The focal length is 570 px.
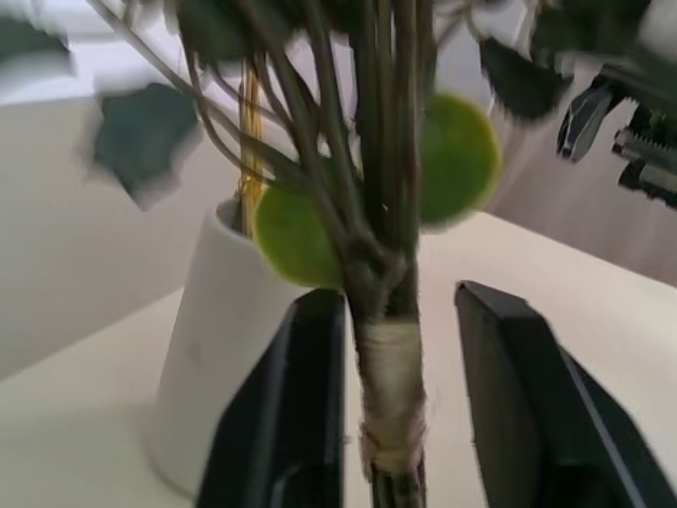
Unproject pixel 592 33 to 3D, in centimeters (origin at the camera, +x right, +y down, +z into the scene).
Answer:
(6.0, -5.2, 13.4)

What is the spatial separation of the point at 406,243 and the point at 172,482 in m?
0.23

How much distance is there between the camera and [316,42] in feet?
0.29

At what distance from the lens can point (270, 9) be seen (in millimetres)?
92

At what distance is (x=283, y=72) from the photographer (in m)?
0.09

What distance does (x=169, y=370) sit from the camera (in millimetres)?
261

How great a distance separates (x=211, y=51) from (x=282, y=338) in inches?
2.01

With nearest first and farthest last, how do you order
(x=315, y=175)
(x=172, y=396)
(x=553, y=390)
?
(x=553, y=390) → (x=315, y=175) → (x=172, y=396)

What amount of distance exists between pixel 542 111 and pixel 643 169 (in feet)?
0.39

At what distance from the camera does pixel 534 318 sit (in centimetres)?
8.1

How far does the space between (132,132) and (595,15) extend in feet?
0.39

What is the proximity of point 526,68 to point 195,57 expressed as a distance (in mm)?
92

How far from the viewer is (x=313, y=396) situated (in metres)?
0.07

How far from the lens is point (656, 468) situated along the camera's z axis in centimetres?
6.4

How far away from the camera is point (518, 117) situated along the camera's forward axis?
0.510 feet

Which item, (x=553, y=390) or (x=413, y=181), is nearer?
(x=553, y=390)

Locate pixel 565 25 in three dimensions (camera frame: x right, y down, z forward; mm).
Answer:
(54, -54, 134)

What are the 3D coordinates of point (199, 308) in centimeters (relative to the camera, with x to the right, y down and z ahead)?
(-5.9, 2.3, 24.3)

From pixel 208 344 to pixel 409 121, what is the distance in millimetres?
180

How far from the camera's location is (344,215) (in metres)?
0.09

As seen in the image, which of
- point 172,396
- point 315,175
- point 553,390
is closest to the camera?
point 553,390

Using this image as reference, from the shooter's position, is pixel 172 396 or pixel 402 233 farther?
pixel 172 396

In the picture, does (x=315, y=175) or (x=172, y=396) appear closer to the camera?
(x=315, y=175)
